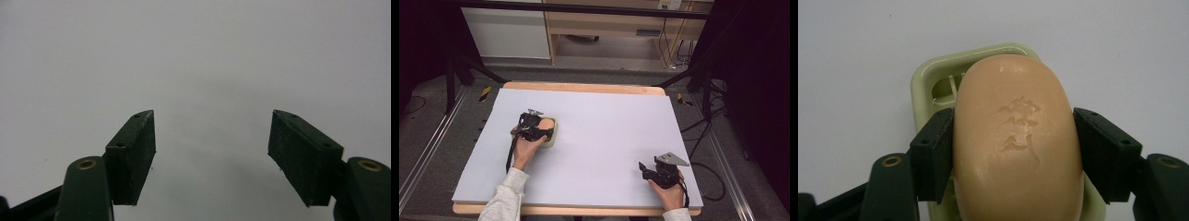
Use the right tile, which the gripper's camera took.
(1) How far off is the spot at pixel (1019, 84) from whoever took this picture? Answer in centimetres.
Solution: 8.6
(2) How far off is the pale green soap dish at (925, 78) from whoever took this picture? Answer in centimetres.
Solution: 12.6
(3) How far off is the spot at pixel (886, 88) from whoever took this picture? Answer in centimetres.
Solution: 15.7
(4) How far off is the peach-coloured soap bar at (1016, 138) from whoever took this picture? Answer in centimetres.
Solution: 7.4
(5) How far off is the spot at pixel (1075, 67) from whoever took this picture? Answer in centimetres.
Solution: 17.0
